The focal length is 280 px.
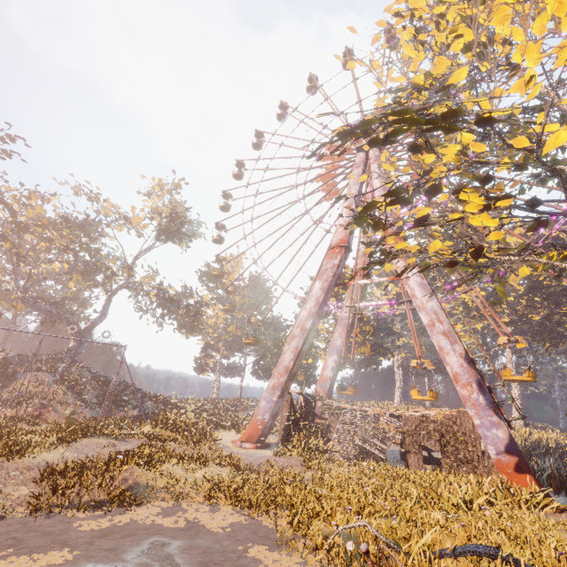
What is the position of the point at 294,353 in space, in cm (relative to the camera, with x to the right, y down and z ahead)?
(82, 522, 2100)

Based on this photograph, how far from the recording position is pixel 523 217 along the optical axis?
7.39 metres

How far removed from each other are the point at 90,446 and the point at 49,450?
2757mm

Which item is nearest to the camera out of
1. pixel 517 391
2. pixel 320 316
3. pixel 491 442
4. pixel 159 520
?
pixel 159 520

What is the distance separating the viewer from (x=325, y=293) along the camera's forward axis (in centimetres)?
2230

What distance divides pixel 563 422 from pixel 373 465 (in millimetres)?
74644

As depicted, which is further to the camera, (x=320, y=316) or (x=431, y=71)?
(x=320, y=316)

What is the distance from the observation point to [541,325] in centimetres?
3631

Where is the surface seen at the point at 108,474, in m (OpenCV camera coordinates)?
(-5.73, 6.26, 9.29)

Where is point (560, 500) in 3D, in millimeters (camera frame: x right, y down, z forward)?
(13214, 10339, 13531)

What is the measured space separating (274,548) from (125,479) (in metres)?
5.58

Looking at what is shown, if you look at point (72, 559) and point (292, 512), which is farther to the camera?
point (292, 512)

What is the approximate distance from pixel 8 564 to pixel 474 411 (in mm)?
17299

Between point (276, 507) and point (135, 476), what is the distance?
5.02 meters

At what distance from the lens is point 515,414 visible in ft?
143

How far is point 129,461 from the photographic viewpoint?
35.0 ft

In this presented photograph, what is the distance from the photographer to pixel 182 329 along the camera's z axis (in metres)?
57.4

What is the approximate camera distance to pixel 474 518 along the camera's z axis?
28.8ft

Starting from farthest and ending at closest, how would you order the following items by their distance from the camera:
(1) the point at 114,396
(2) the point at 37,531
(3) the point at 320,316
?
(1) the point at 114,396 → (3) the point at 320,316 → (2) the point at 37,531

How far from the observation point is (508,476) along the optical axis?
12586 mm

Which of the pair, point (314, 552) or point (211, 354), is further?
point (211, 354)

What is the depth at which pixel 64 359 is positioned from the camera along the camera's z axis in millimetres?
33469

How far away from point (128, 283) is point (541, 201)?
4291 cm
